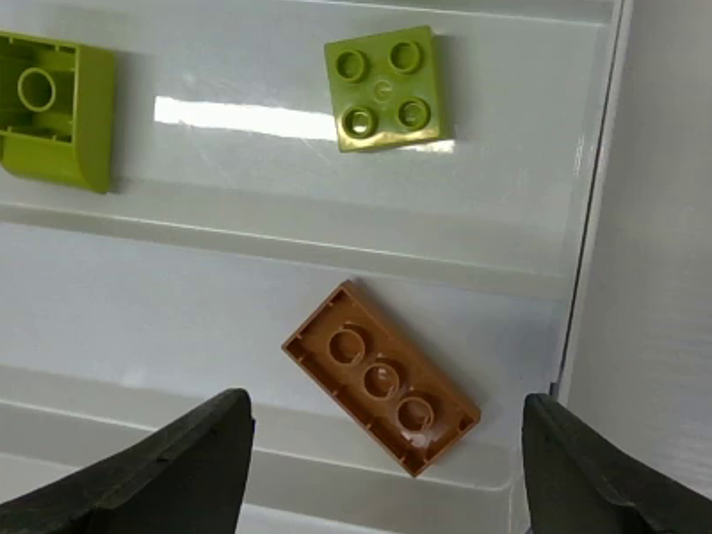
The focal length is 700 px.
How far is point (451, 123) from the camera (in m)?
0.22
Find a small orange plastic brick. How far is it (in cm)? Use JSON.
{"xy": [349, 349], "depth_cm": 23.7}
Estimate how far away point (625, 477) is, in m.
0.10
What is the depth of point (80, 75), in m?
0.21
